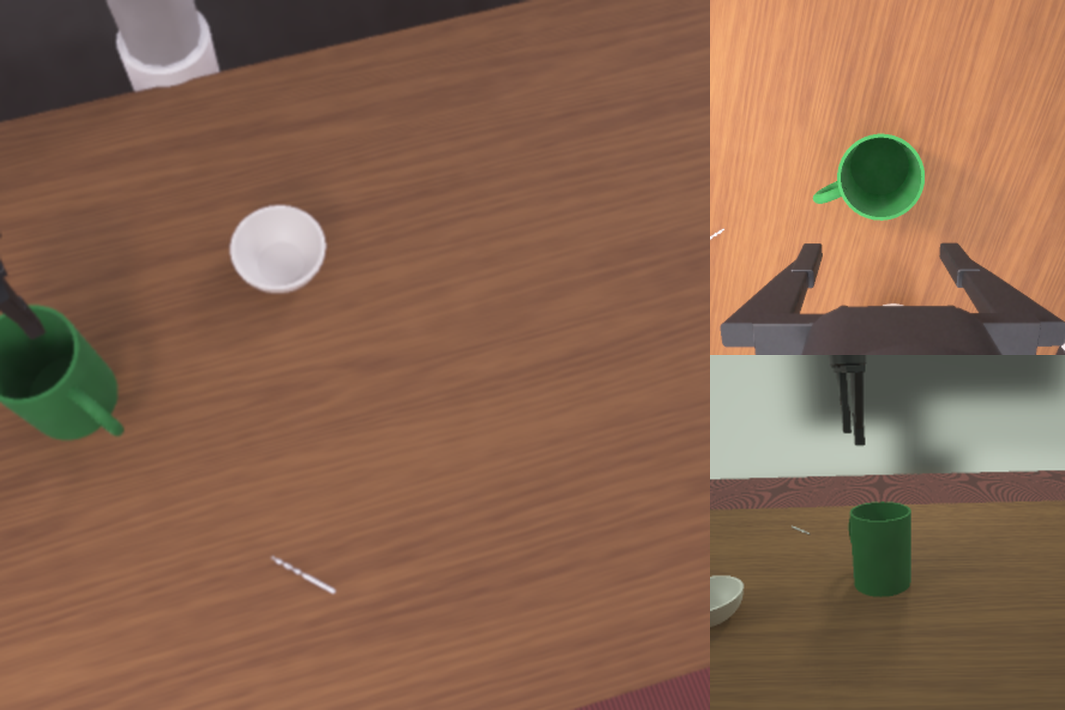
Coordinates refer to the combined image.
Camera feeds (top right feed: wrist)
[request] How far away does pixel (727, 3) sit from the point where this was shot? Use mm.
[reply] 312 millimeters
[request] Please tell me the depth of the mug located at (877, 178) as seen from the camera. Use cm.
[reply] 34.4 centimeters
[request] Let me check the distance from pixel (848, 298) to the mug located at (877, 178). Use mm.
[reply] 168 millimeters
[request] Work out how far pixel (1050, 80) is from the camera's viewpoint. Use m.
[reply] 0.339 meters
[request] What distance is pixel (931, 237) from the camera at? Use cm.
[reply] 36.2 centimeters
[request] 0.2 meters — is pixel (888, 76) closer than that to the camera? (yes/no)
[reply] No
